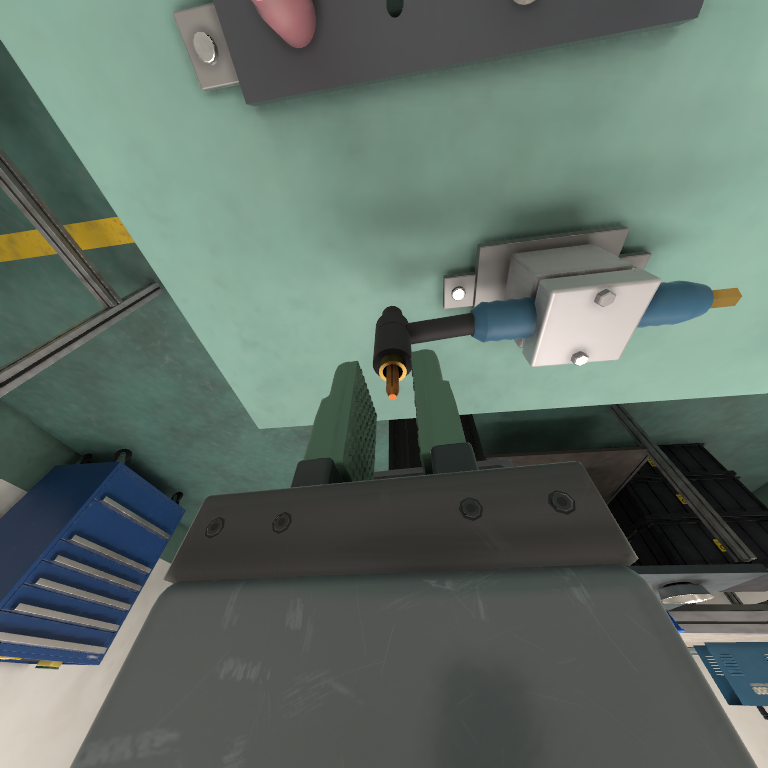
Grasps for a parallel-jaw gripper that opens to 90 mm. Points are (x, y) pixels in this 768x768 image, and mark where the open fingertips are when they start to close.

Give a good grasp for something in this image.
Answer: [[508, 360], [531, 235]]

